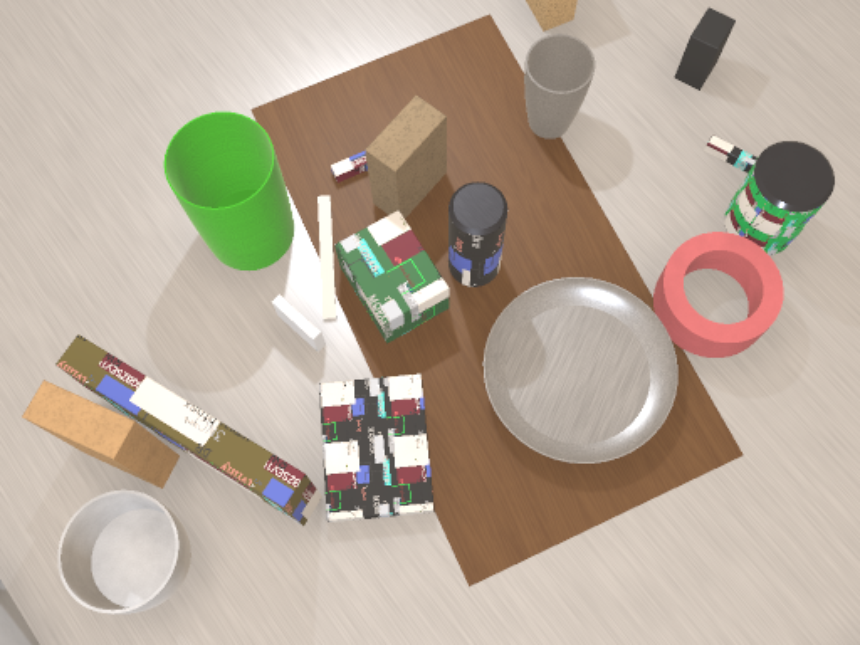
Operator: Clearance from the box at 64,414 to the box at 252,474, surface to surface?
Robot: 0.5 centimeters
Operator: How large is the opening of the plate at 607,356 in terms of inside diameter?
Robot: 18.3 centimeters
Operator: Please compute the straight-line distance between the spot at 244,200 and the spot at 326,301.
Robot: 16.2 centimeters
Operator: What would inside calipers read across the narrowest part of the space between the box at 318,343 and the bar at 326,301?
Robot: 1.7 centimeters
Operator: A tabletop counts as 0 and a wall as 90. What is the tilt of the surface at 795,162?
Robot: 0 deg
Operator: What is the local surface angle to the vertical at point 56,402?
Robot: 90 deg
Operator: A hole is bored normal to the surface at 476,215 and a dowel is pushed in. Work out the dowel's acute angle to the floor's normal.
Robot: 0 deg
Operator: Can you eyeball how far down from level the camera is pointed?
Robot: 71 deg
